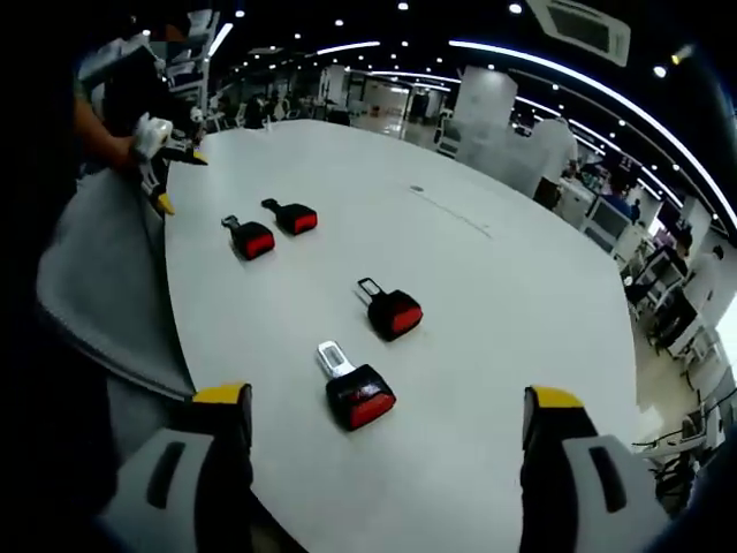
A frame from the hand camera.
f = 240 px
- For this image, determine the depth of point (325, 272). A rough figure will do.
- 32cm
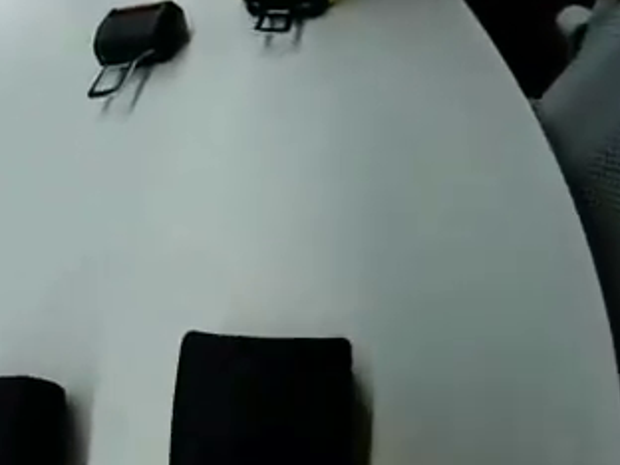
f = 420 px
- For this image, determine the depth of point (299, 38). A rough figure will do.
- 24cm
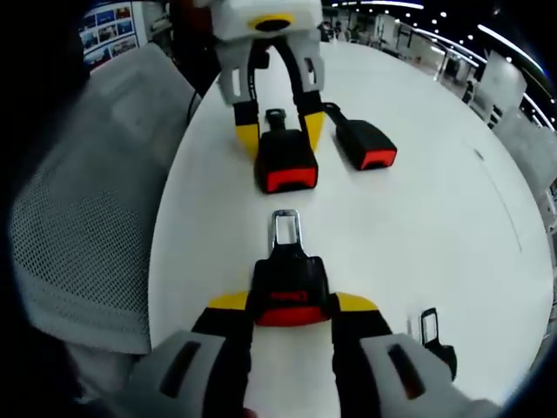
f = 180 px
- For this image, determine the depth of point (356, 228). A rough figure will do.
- 15cm
